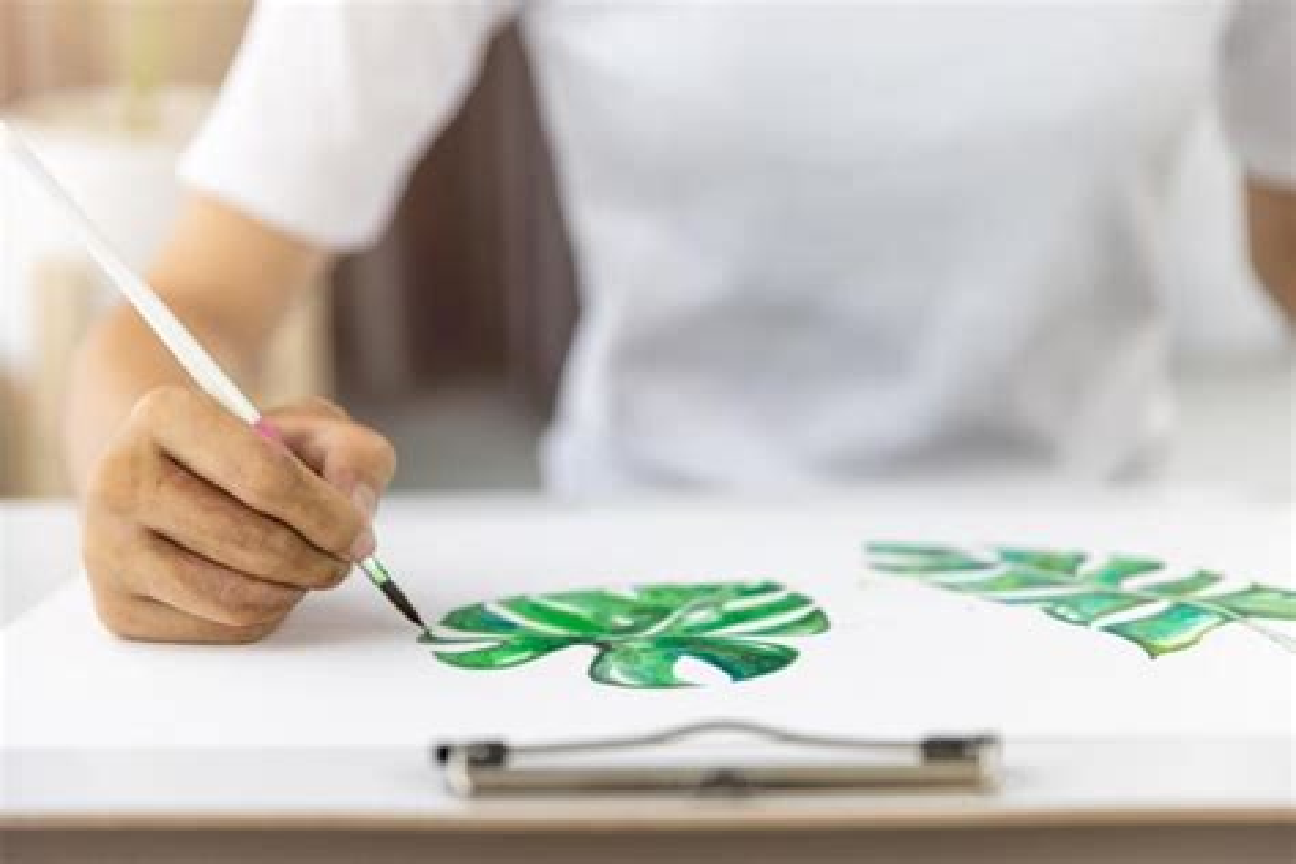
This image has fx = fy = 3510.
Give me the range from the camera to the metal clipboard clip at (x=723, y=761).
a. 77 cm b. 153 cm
a. 77 cm

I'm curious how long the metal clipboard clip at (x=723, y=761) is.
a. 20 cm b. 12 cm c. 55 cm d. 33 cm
b. 12 cm

